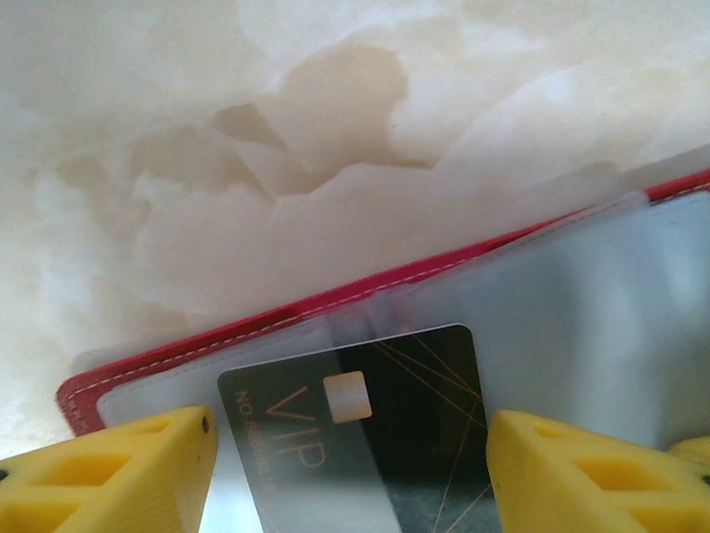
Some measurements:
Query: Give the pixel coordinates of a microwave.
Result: I can't spot any microwave.
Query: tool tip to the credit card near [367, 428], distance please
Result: The distance from the fingertips to the credit card near [367, 428] is 0.4 centimetres.
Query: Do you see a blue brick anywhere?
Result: No.
